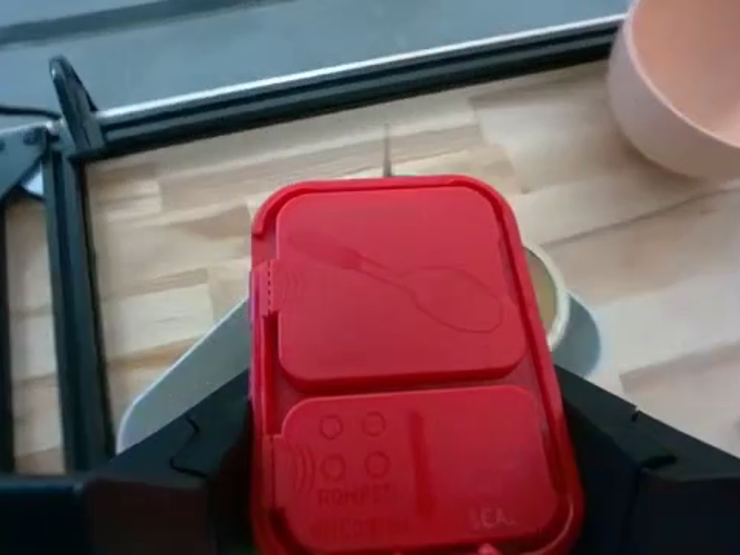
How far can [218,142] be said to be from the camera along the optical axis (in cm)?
35.1

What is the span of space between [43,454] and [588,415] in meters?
0.304

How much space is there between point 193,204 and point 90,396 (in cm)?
13.8

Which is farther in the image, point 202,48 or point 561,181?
point 202,48

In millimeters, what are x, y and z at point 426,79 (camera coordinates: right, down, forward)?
(40, -143, 364)

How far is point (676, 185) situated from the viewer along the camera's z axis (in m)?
0.365

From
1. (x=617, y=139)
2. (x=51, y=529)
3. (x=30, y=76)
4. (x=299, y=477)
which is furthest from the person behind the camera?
(x=30, y=76)

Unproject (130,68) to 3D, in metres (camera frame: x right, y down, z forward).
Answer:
(-0.686, -0.597, 1.392)

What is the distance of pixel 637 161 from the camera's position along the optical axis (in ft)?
1.214

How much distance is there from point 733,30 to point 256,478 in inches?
17.35

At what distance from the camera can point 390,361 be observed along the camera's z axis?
0.243 feet

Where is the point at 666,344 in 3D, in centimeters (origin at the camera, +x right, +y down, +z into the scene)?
(18.7, 4.2, 32.1)

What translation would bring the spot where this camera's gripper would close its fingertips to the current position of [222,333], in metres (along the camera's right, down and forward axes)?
(-0.070, 0.005, 0.108)

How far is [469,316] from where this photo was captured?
0.256ft

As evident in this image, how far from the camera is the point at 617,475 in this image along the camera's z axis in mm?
65

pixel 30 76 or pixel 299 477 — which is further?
pixel 30 76

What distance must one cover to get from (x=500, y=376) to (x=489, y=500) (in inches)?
0.71

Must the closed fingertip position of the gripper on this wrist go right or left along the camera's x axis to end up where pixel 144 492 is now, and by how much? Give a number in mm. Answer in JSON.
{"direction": "left", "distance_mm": 26}

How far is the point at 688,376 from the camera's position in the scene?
315mm

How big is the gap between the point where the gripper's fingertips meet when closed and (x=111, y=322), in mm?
253

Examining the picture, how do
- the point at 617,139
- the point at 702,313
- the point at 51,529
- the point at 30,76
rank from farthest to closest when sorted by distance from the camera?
the point at 30,76 → the point at 617,139 → the point at 702,313 → the point at 51,529

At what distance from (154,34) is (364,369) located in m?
1.675

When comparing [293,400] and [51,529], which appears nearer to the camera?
[51,529]

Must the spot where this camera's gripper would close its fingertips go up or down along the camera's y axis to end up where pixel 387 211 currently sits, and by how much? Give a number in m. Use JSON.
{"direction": "up", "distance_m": 0.031}

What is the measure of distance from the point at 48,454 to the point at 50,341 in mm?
66

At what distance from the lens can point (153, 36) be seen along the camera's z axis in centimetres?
143.8

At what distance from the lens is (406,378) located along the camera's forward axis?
0.242 ft
